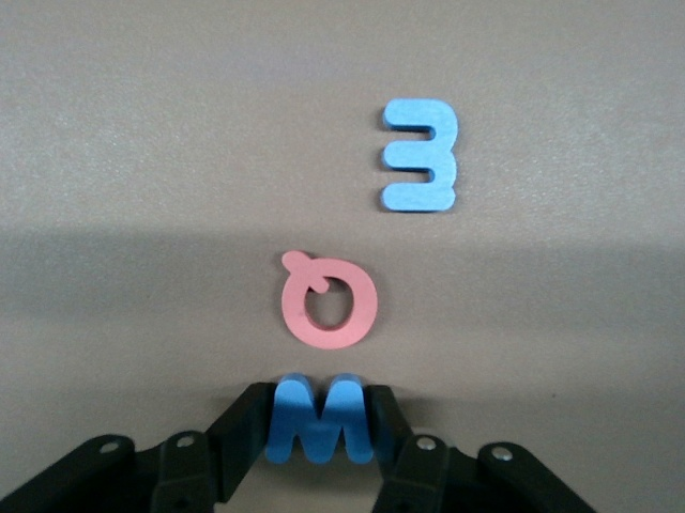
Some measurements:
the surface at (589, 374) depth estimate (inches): 6.0
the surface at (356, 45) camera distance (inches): 5.5
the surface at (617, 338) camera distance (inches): 5.9
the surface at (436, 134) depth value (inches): 5.4
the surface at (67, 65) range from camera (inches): 5.5
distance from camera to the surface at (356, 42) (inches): 5.5
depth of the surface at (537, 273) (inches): 5.8
